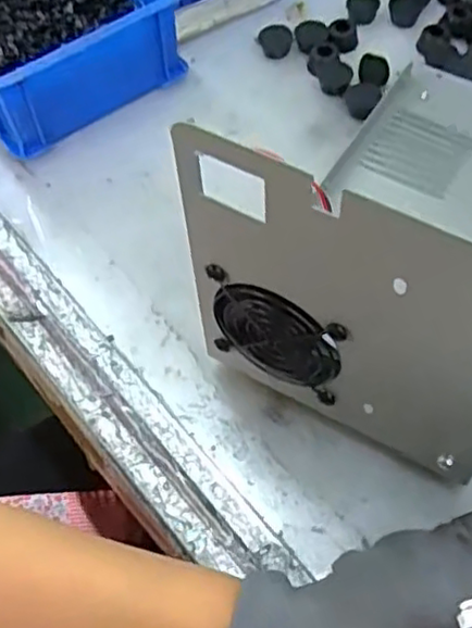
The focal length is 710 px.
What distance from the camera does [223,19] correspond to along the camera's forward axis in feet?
1.883

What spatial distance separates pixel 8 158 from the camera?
0.507 m

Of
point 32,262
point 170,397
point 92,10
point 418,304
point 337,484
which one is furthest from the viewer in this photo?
point 92,10

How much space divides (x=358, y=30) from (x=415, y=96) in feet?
0.297

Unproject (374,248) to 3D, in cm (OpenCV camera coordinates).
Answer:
(4.9, -2.2, 25.3)

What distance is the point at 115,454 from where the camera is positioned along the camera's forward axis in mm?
379

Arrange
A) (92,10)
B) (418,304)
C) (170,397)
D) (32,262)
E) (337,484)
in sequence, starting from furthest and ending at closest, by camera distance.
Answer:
(92,10) → (32,262) → (170,397) → (337,484) → (418,304)

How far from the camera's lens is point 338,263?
270mm

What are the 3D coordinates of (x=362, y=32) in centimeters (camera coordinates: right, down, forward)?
(9.5, -20.8, 56.0)

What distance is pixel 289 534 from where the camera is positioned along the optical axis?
0.350 meters

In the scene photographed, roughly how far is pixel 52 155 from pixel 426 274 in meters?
0.334

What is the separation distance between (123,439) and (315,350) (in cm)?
12.0

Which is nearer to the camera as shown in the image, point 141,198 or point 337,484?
point 337,484

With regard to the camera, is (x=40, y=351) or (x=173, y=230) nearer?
(x=40, y=351)

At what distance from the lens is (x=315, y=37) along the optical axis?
54.7 centimetres

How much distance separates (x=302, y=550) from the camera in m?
0.347

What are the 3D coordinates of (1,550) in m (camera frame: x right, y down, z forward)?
(-0.096, 0.097, 0.286)

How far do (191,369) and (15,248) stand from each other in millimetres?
146

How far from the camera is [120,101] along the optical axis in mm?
528

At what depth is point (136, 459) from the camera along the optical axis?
14.82 inches

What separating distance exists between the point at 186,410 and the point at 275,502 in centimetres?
7.3

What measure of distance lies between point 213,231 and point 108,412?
0.139 meters
